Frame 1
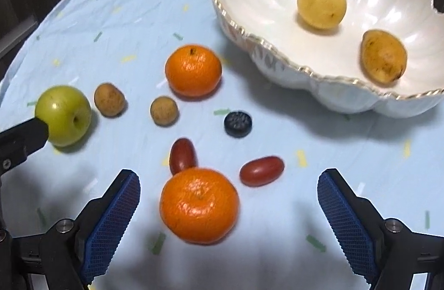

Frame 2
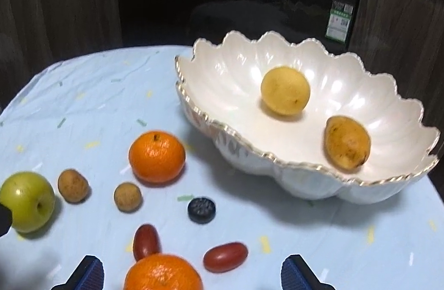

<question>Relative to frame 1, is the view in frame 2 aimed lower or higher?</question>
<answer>Higher</answer>
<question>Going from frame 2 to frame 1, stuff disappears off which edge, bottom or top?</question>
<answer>Top</answer>
